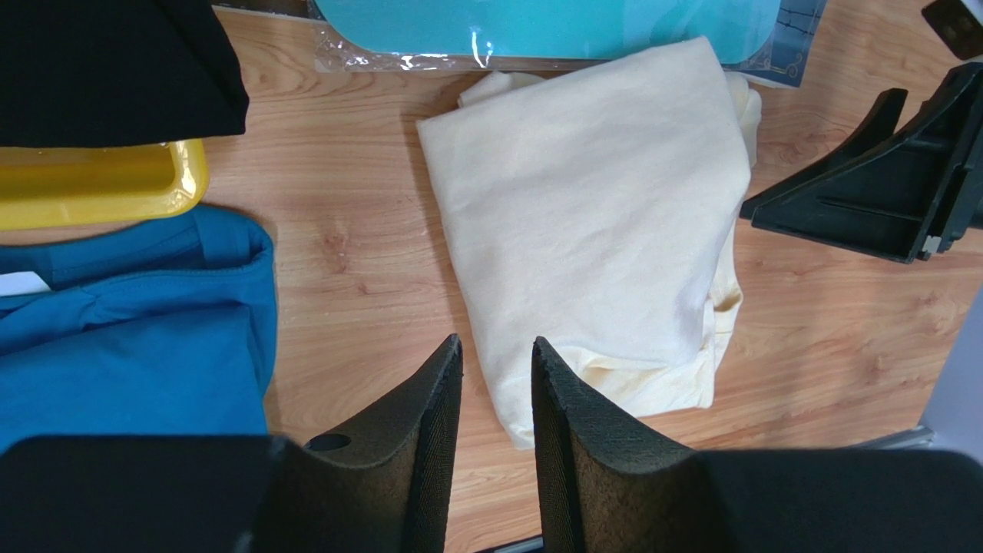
### Which side should the gripper move toward to decrease its distance from the blue cloth located at (x=138, y=348)? Format: JSON
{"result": "left"}

### The blue cloth located at (x=138, y=348) won't move. To reach it, does the yellow bin located at (x=66, y=185) go up or down in the image? Format: JSON
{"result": "down"}

### Should the yellow bin located at (x=66, y=185) go left or right if it is to be horizontally centred in this photo? Format: JSON
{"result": "right"}

### Does forward motion of 5 in put the gripper's fingertips on the near side of the point level with the yellow bin located at (x=66, y=185)? Format: JSON
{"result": false}

